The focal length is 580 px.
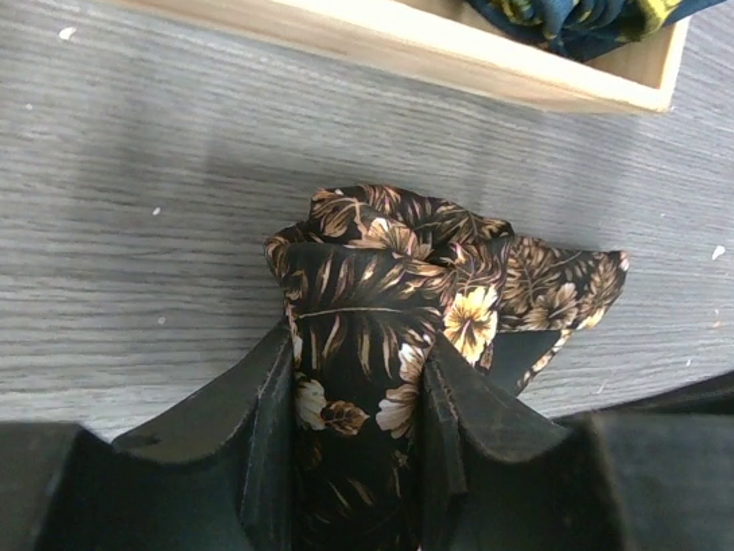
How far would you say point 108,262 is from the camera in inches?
5.75

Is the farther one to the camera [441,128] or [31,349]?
[441,128]

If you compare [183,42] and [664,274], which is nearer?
[183,42]

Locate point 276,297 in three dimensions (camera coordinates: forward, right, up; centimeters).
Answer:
(17.4, -2.7, -0.6)

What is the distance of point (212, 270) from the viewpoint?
16.2cm

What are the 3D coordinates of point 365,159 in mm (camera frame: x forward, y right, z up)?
(178, 0, 36)

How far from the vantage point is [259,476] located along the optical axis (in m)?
0.075

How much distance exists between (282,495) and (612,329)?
0.721ft

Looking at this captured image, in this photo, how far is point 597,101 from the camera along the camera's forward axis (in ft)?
0.553

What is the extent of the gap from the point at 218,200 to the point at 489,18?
0.089 meters

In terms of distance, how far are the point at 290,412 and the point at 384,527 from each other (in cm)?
2.9

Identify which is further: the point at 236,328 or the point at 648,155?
the point at 648,155

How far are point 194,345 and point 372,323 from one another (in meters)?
0.073

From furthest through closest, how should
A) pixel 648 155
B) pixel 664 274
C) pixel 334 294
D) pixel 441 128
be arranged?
pixel 664 274
pixel 648 155
pixel 441 128
pixel 334 294

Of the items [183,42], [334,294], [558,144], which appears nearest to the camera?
[334,294]

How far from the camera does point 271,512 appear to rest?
84 mm

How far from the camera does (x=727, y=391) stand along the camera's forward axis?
17.2 centimetres

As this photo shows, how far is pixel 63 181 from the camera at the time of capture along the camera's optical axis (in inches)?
5.35

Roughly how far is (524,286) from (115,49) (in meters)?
0.154

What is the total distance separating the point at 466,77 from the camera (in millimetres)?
159

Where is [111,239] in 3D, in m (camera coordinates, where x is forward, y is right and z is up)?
(0.145, -0.064, 0.009)

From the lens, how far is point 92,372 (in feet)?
0.497

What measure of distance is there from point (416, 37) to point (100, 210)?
0.282ft
